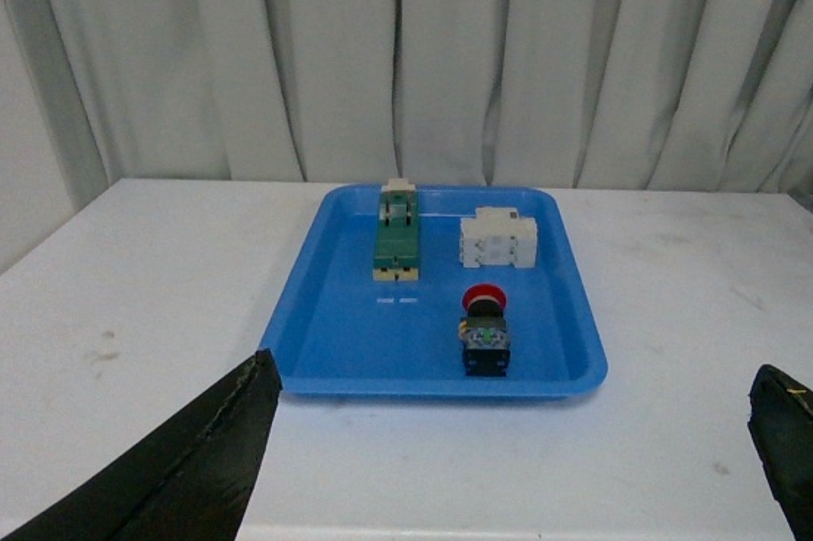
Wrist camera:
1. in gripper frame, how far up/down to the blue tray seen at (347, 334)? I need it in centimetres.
down 25.8 cm
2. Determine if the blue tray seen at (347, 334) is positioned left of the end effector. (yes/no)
yes
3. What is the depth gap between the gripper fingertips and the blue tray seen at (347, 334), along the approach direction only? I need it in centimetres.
32.0 cm
